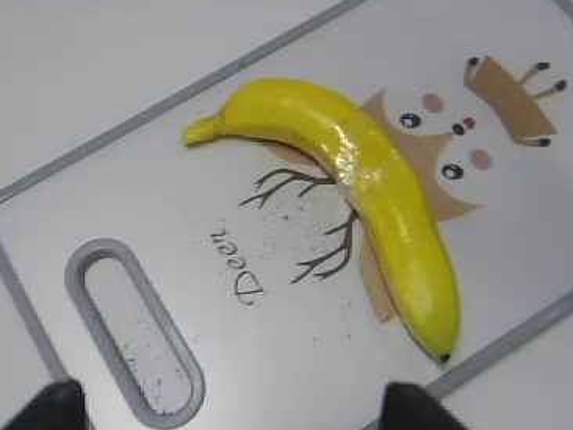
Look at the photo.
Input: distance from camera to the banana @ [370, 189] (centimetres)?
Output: about 40.0 centimetres
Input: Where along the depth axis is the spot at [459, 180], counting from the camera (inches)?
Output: about 17.2 inches
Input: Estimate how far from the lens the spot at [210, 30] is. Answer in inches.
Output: about 19.0 inches
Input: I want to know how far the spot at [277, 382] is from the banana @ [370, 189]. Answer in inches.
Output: about 4.3 inches
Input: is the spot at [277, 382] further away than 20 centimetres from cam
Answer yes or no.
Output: yes
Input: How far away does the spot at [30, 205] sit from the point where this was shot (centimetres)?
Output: about 42.8 centimetres
